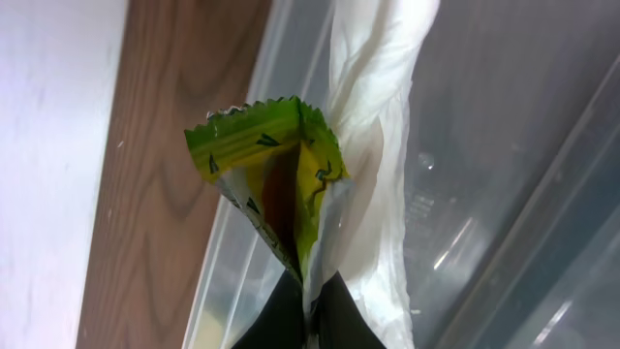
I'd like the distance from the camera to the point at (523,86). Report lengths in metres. about 0.162 m
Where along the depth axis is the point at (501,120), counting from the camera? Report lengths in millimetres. about 168 mm
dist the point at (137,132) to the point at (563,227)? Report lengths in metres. about 0.310 m
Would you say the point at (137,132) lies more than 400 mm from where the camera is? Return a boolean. false
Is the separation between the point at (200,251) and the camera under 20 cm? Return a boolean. false
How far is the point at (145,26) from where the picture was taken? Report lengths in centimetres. about 24.6 cm
